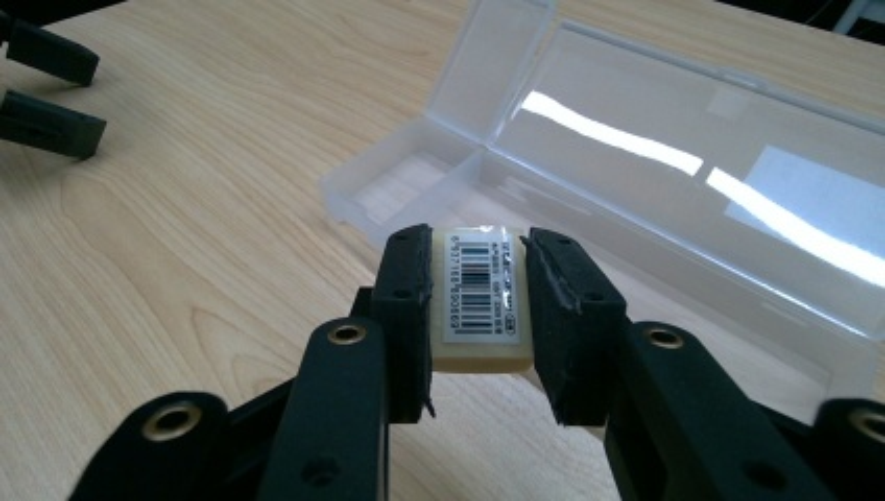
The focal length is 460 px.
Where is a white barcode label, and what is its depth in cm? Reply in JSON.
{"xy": [481, 287], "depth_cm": 9.9}
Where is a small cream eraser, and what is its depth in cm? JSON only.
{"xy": [481, 318], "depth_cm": 9.5}
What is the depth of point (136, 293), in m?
0.19
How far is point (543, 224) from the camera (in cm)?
21.8
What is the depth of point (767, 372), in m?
0.17
